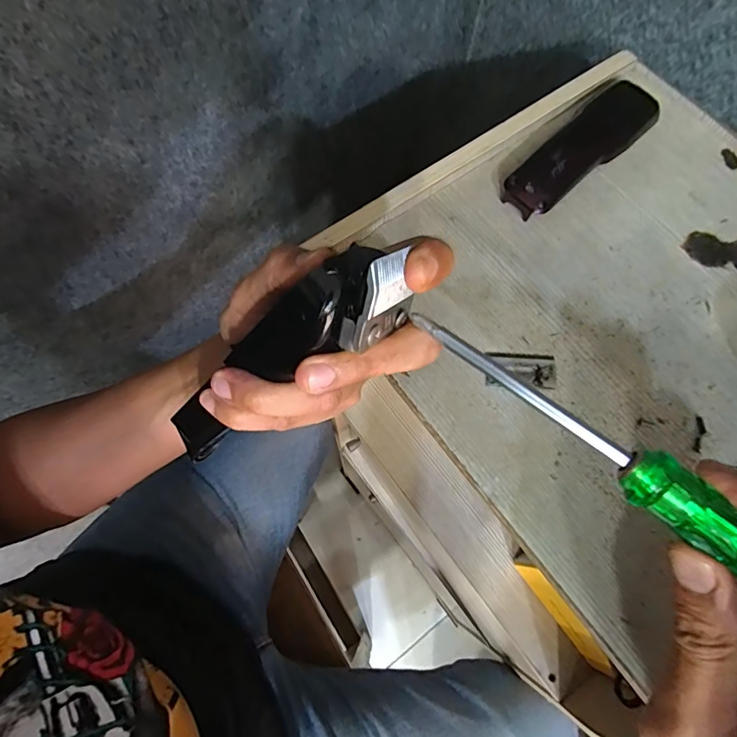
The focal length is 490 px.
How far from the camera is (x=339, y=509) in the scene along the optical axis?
3.666 feet

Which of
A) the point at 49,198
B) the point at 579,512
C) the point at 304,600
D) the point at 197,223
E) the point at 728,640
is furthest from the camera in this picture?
the point at 304,600

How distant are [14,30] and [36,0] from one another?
0.024 m

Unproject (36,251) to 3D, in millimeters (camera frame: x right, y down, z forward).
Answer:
(-305, -107, 447)

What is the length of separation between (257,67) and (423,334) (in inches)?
15.00

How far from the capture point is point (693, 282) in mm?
304

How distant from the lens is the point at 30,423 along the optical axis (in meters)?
0.356

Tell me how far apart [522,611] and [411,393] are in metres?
0.330

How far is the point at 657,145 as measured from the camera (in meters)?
0.339

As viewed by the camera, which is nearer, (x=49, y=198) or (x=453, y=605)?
(x=49, y=198)

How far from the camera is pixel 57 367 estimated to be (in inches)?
22.70

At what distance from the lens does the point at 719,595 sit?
165 millimetres

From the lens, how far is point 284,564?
2.089ft

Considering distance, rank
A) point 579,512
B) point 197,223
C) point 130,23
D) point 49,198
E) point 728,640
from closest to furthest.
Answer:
point 728,640 < point 579,512 < point 130,23 < point 49,198 < point 197,223

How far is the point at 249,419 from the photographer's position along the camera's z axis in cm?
22.8

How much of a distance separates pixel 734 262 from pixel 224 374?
1.047 feet

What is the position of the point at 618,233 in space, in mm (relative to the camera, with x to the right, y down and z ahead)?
(162, -88, 317)

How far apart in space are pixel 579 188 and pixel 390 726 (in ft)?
1.740

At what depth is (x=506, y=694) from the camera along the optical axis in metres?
0.576

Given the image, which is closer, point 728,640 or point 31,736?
point 728,640

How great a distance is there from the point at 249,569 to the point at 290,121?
489 mm

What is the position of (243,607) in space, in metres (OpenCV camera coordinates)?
(-0.131, 0.252, 0.513)
